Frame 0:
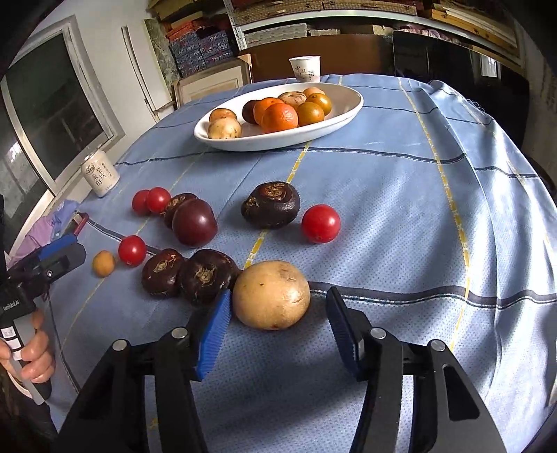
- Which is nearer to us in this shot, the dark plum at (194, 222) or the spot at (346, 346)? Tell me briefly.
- Looks like the spot at (346, 346).
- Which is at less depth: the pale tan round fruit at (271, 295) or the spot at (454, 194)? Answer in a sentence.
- The pale tan round fruit at (271, 295) is nearer.
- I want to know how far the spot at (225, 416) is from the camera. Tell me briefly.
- Depth: 8.5cm.
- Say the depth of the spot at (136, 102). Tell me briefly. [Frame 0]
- 101.3cm from the camera.
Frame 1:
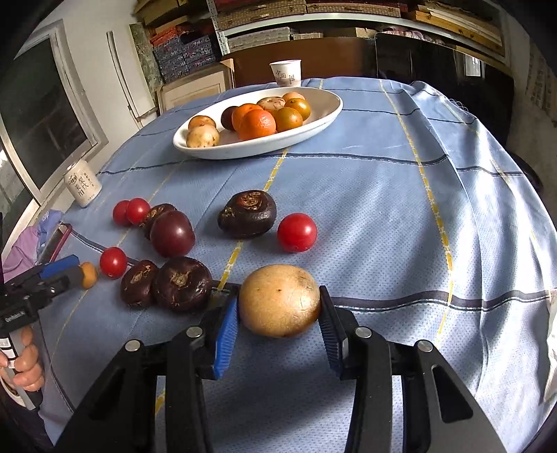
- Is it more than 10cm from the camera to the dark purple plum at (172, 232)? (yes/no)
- Yes
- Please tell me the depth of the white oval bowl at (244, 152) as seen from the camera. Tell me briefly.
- 21.2cm or so.
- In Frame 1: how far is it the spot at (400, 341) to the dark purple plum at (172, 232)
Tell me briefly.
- 16.7cm
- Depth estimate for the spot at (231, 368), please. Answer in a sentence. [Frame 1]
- It's 10.5cm away.
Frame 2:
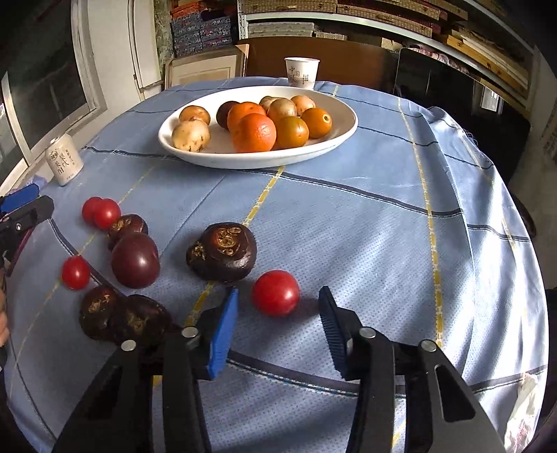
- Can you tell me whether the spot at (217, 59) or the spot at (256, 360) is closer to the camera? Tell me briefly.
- Closer: the spot at (256, 360)
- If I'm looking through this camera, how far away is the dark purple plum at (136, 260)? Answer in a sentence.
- The dark purple plum at (136, 260) sits about 11.4cm away.
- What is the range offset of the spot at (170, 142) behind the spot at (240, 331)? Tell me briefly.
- About 8.5cm.
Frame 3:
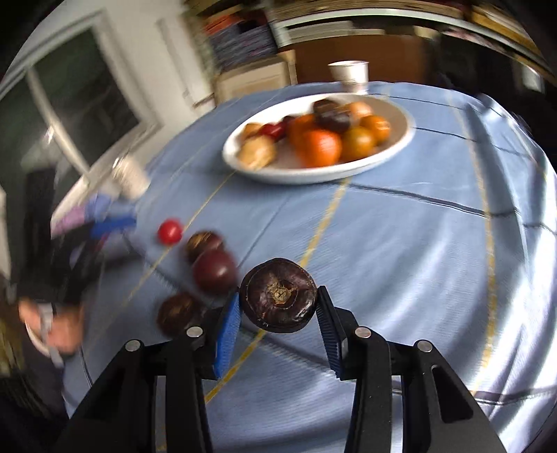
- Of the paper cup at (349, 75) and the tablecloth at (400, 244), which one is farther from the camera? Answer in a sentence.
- That would be the paper cup.
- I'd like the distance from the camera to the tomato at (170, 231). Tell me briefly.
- Roughly 21.9cm.
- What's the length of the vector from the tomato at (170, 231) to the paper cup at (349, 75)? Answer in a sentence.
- It comes to 42.7cm.
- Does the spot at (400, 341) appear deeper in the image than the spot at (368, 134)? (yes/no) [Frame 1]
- No
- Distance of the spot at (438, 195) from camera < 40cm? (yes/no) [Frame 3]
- Yes
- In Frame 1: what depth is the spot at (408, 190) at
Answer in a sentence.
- The depth is 16.9cm.
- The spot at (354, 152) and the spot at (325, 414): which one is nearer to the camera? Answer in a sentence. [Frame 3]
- The spot at (325, 414) is closer.
